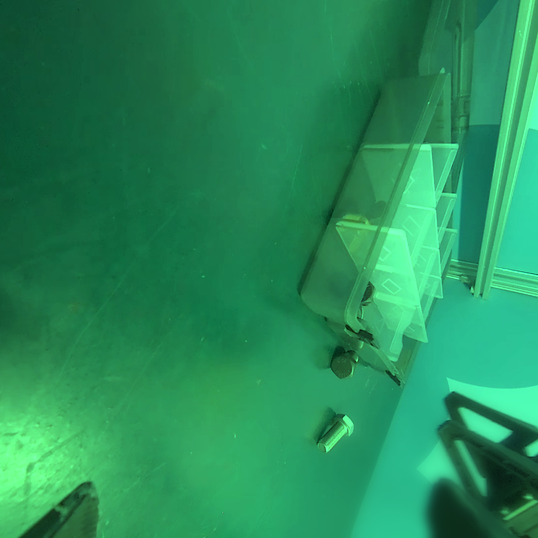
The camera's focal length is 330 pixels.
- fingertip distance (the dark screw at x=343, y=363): 26 cm.
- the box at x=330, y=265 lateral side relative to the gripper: Right.
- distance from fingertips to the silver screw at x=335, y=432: 31 cm.
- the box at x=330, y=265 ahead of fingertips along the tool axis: 16 cm.
